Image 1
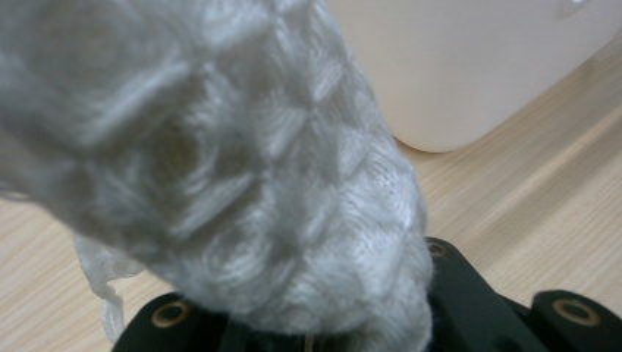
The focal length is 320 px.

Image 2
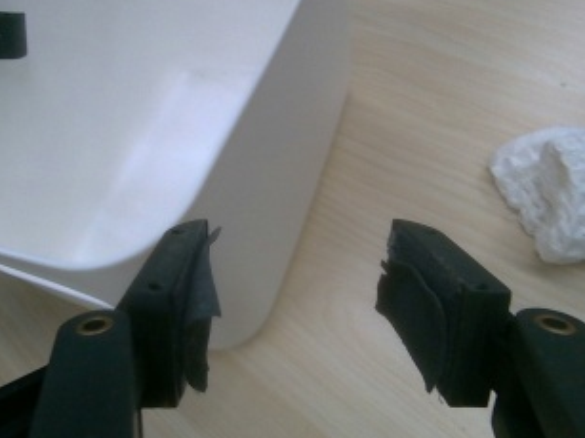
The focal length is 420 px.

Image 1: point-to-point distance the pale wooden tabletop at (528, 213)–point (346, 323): 6.1 in.
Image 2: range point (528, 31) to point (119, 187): 13.8 in.
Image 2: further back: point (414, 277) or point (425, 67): Point (425, 67).
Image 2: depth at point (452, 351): 3.0 in.
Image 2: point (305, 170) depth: 10.1 in.
